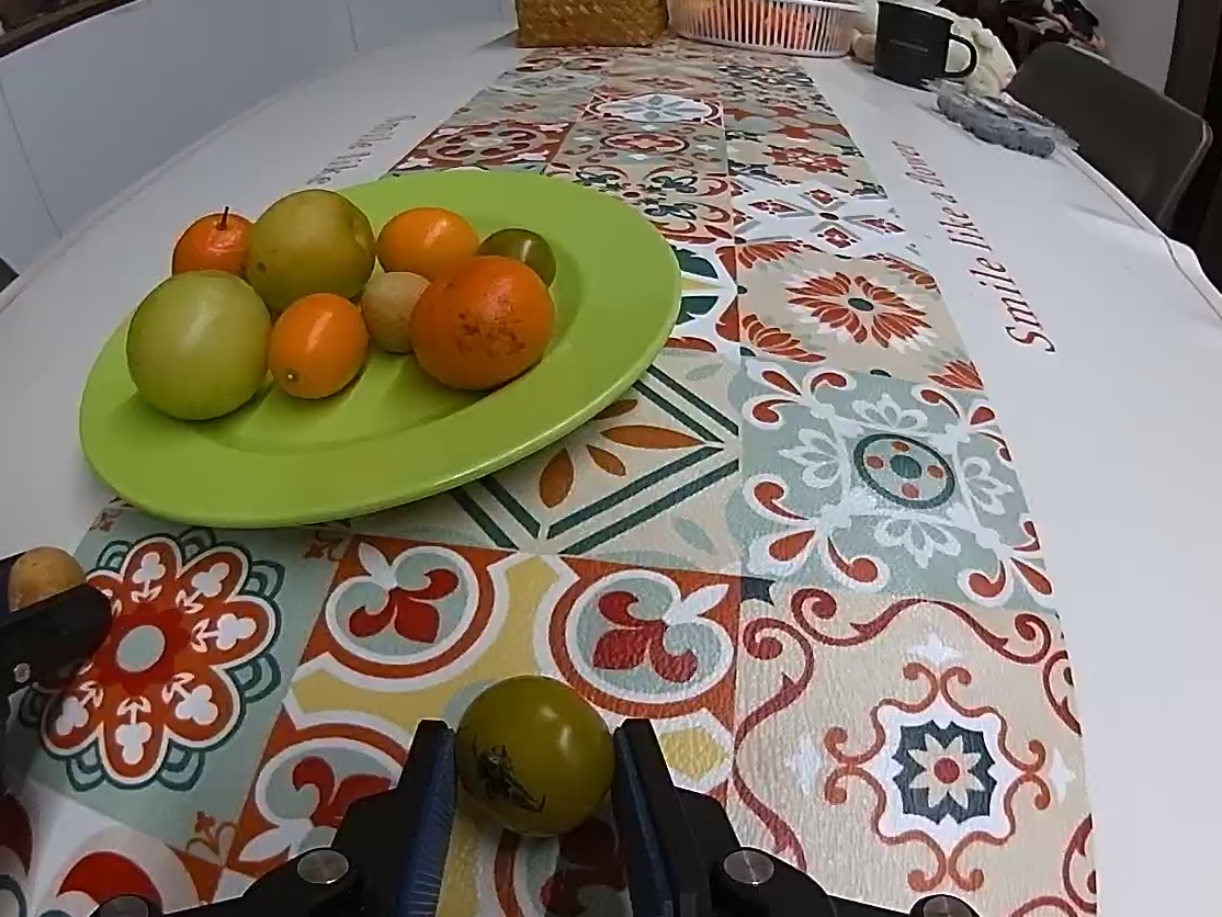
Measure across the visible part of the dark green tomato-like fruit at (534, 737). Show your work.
Physical size ~ 2.9 cm
Edge pixels: (532, 674), (538, 836)
Apparent size = sqrt((538 - 532)**2 + (836 - 674)**2) = 162 px
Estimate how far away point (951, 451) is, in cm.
17.9
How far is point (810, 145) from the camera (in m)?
0.35
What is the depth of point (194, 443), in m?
0.19
